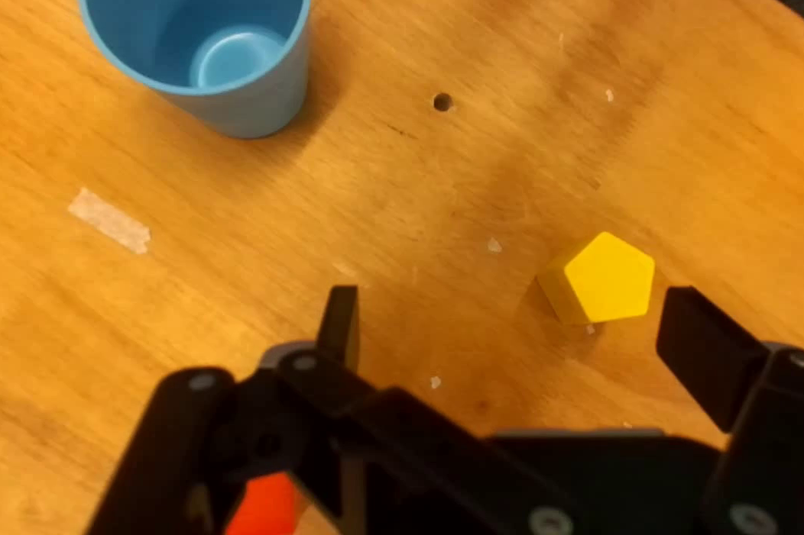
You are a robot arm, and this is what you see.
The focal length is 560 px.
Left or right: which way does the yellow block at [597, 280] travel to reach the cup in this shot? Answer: Left
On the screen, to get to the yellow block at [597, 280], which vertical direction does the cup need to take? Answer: Down
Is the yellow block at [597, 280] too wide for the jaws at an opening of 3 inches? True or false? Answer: False
